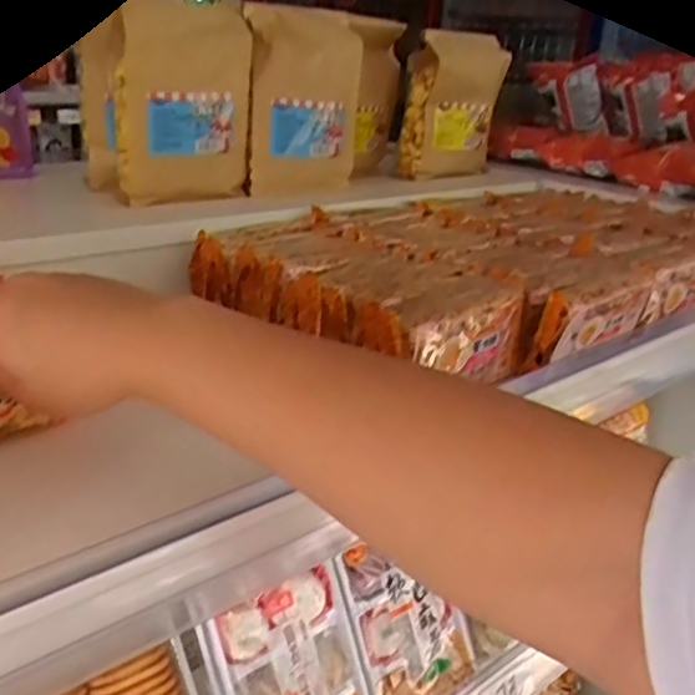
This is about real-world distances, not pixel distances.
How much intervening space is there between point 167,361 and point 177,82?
42.0cm

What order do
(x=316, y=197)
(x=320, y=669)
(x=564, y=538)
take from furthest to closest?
(x=316, y=197)
(x=320, y=669)
(x=564, y=538)

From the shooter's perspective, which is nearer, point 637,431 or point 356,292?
point 356,292

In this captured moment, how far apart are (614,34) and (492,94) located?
1.476m

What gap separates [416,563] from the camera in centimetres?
30.9

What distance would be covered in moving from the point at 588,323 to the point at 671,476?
27.5 centimetres

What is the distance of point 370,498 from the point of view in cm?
30.7

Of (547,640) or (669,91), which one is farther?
(669,91)

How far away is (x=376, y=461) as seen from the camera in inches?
11.89

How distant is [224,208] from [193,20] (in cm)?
18.2

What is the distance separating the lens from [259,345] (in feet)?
1.067

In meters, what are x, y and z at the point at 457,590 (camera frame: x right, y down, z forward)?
(0.048, 0.106, 0.303)

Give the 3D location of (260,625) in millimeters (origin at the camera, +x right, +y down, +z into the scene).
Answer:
(-64, 207, 520)

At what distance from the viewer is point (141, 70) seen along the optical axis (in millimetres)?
636

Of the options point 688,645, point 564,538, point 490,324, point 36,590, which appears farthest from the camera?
point 490,324

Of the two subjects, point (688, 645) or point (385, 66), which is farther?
point (385, 66)

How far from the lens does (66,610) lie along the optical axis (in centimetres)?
33.5

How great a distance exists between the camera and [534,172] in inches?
36.90

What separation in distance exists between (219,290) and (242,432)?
11.33 inches

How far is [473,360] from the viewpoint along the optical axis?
48.1cm

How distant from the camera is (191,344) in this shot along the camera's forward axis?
0.329 m

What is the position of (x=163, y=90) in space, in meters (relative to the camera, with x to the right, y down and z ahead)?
(-0.172, -0.241, 0.653)

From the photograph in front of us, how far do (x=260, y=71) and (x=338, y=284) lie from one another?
31.1 cm
